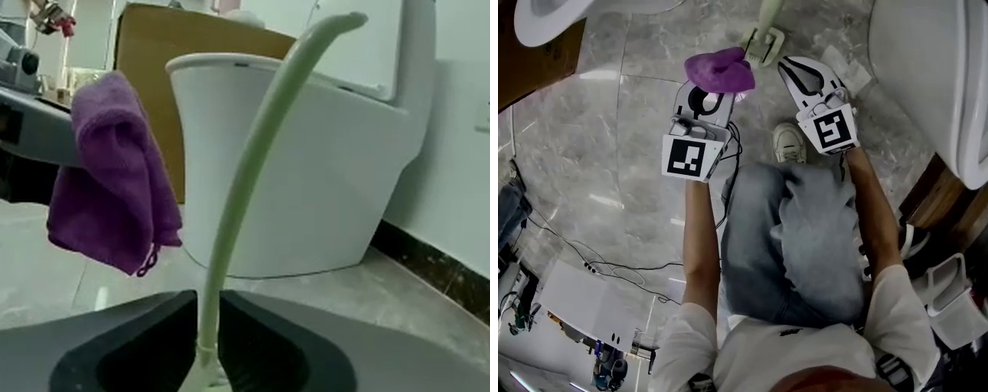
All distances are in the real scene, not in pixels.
Q1. What is the distance between the spot at pixel (72,66) and the spot at pixel (287,123), measured point to point?
A1. 4.749m

Q2. The spot at pixel (273,190) — depth?
A2. 0.421m

Q3. Identify the one closer to the camera: the spot at pixel (339,223) or the spot at pixel (72,66).
A3. the spot at pixel (339,223)

Q4. Which one is more distant from the lens: the spot at pixel (148,58) or the spot at pixel (243,125)?
A4. the spot at pixel (148,58)

Q5. Depth of the spot at pixel (287,123) from the viewer?
A5. 0.366m

Q6. How far away from the viewer does the spot at pixel (394,29) sit?
A6. 0.386m

Q7. How far apart, point to point, are the spot at pixel (148,58) and the spot at pixel (243,125)?
A7. 0.487m

Q8. Compute the norm of the vector from the spot at pixel (394,29) to the spot at pixel (339,223).
A8. 0.426m

